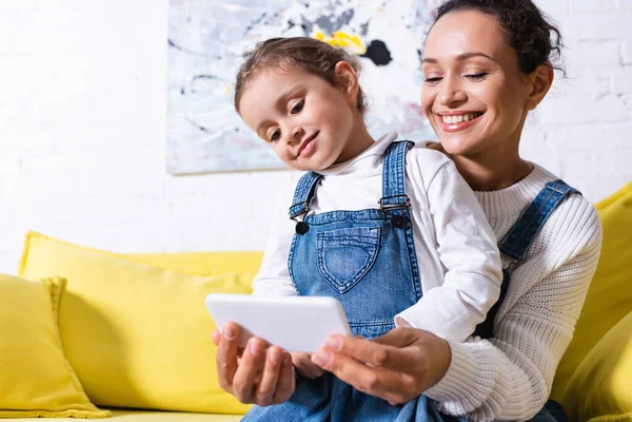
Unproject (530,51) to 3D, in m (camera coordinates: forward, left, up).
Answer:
(1.29, -0.38, 0.28)

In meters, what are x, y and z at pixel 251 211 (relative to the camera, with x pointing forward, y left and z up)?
(2.45, 0.22, 0.00)

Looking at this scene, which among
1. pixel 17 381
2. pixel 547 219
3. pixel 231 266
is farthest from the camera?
pixel 231 266

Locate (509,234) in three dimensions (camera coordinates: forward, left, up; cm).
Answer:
(125, -33, -4)

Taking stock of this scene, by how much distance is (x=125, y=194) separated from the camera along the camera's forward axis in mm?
2582

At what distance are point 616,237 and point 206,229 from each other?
1.35 metres

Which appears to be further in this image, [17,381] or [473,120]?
[17,381]

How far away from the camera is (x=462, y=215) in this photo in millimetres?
1136

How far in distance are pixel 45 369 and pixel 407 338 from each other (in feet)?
3.75

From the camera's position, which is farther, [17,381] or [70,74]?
[70,74]

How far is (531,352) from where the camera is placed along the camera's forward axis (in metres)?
1.14

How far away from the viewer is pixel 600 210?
5.49ft

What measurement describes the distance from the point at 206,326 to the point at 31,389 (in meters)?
0.42

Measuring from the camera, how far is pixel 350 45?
7.77 ft

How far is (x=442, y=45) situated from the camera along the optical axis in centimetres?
129

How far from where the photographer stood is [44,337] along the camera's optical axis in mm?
1781

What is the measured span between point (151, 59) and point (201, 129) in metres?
0.34

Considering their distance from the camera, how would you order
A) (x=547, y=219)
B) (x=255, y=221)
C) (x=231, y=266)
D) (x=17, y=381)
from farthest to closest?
1. (x=255, y=221)
2. (x=231, y=266)
3. (x=17, y=381)
4. (x=547, y=219)

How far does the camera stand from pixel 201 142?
8.19 ft

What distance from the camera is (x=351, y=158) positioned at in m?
1.33

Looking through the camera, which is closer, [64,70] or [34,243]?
[34,243]

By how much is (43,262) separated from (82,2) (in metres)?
1.15

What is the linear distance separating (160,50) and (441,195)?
1715mm
